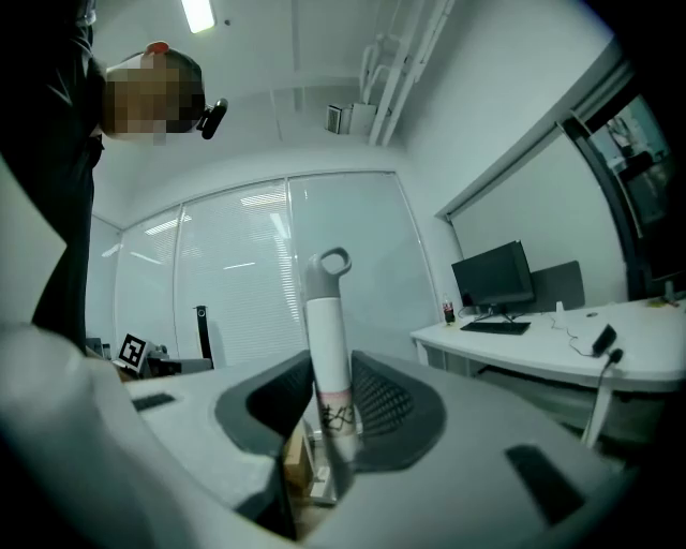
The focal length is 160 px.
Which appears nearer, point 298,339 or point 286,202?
point 298,339

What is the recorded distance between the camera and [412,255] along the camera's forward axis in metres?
1.355

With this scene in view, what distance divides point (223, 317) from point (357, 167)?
72.36 inches

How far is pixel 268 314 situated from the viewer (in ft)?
3.739

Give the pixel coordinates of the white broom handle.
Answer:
(327, 355)

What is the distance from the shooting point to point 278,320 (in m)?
1.141

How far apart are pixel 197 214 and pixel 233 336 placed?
1.189 m

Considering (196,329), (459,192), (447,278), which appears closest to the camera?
(196,329)

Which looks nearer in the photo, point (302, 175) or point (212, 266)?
point (212, 266)

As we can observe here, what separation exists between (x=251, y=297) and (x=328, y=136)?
6.220 feet

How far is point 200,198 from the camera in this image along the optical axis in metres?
1.250

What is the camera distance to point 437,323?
1.208 metres

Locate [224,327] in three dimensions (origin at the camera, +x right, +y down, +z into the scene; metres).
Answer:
(-0.889, 0.416, 1.080)

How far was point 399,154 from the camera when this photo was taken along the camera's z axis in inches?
62.43

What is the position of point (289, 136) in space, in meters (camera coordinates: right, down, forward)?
(-0.559, -1.586, 1.493)

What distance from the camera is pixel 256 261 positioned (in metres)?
1.203

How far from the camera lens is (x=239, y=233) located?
1228 millimetres

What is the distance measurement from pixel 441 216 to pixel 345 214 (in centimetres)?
99.6
